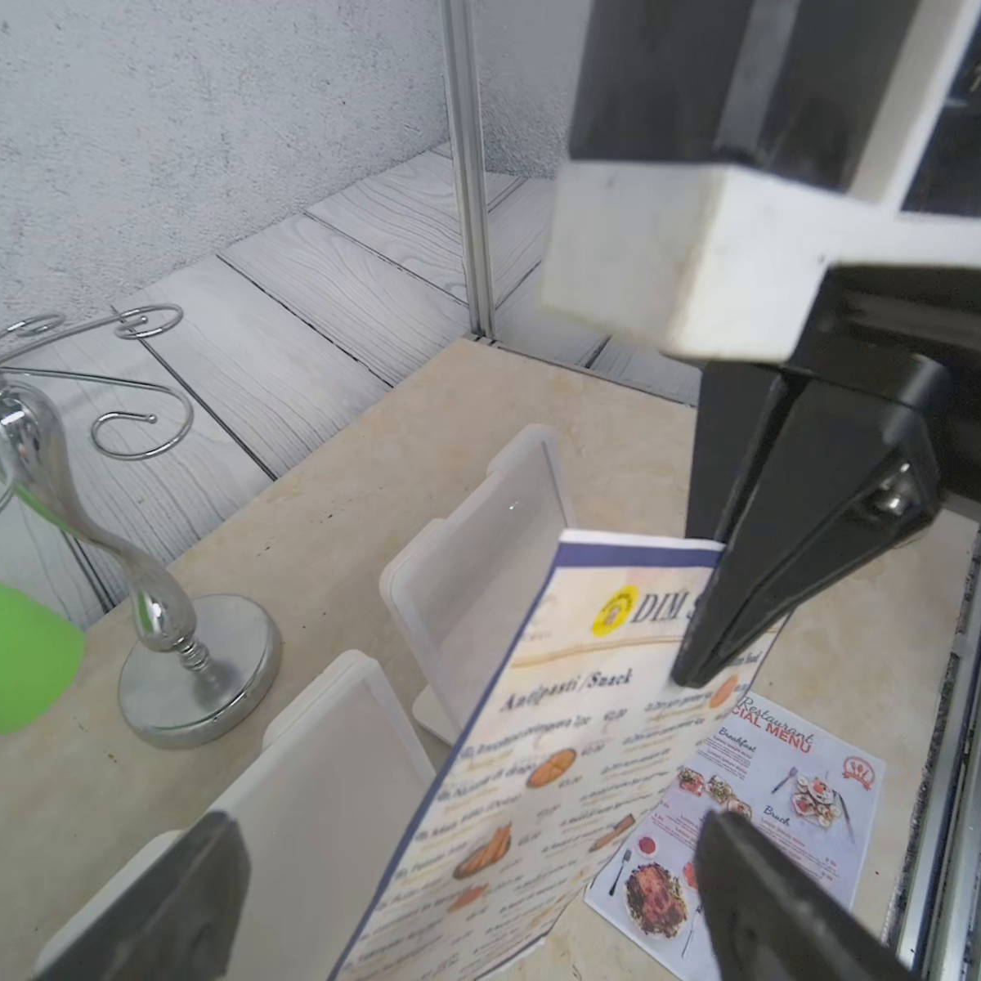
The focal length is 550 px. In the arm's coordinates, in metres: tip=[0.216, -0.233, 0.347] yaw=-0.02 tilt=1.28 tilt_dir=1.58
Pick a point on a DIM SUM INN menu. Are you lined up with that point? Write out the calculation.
DIM SUM INN menu: pixel (570, 750)
Spot straight below the gripper: below the picture
Error right in the picture ~ 0.025 m
Error up in the picture ~ 0.031 m
Picture right, in the arm's axes = (cos(yaw), sin(yaw)) = (cos(-0.02), sin(-0.02)) = (1.000, -0.020)
Picture up, in the arm's axes = (-sin(yaw), cos(yaw)) = (0.020, 1.000)
Move = error right * picture right + error up * picture up = 0.025 * (1.000, -0.020) + 0.031 * (0.020, 1.000) = (0.026, 0.030) m
Goal = tip + move = (0.216, -0.233) + (0.026, 0.030) = (0.242, -0.203) m
Length of the move = sqrt(0.026**2 + 0.030**2) = 0.040 m
Lined up (within 0.02 m)? 0.040 >= 0.02, so no
